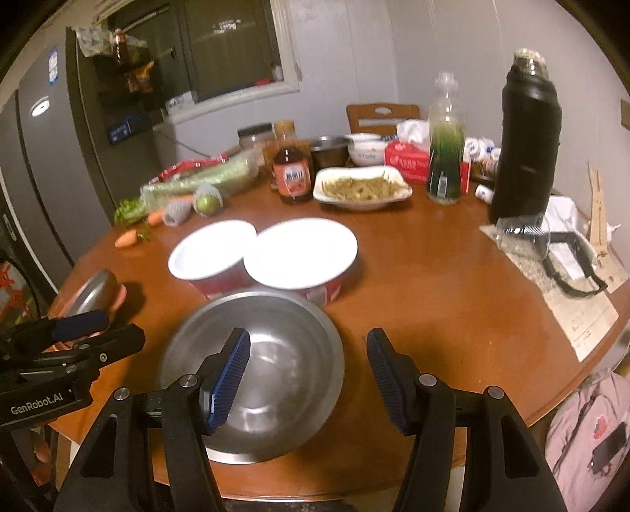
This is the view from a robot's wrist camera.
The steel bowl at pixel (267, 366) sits 198 millimeters from the camera.
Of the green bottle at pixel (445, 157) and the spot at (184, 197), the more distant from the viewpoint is the spot at (184, 197).
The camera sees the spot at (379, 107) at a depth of 1052 millimeters.
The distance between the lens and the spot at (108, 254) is 427 millimeters.
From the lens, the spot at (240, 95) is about 1092 millimeters away.
